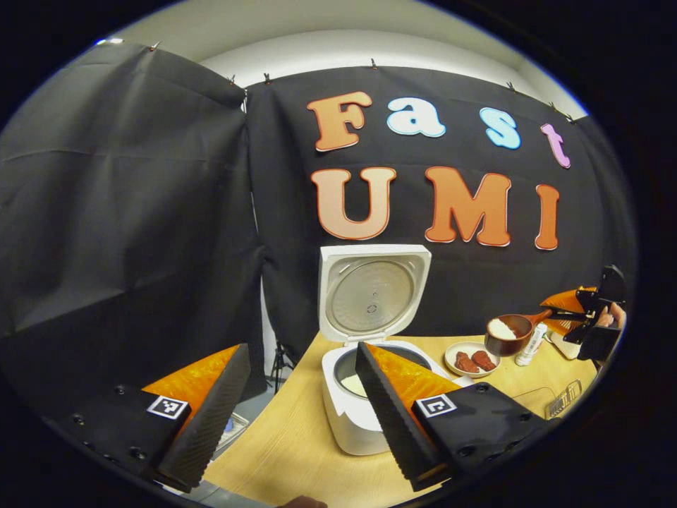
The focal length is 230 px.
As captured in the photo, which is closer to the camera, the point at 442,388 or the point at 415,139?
the point at 442,388

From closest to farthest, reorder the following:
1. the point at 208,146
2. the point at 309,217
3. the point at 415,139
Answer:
the point at 208,146 < the point at 415,139 < the point at 309,217

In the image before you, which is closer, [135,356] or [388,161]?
[135,356]

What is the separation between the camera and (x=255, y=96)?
2.750ft

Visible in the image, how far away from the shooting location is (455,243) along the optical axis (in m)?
0.755

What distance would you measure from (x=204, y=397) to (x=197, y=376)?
2.1 cm

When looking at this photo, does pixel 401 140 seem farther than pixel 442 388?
Yes

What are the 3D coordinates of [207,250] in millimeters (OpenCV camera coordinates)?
(-431, -13, 657)

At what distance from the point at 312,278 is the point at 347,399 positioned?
2.328 feet

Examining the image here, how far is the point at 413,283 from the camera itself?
0.470 meters

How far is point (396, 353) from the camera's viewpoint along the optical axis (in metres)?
0.466

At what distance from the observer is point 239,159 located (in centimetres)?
83.1

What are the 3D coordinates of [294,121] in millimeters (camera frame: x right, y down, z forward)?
(-170, -687, 844)

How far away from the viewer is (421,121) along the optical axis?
702mm

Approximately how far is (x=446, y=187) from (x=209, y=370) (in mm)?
858

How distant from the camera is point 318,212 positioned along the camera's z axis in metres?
0.909

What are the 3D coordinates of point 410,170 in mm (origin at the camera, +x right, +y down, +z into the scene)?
(276, -346, 758)

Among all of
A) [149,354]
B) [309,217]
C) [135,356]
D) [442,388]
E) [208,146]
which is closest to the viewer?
[442,388]

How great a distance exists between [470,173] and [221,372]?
91.2cm

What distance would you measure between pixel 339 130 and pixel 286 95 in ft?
1.265

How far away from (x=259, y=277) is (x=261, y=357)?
0.528 meters

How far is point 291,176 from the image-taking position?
0.908 m

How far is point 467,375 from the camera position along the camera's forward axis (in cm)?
46.7
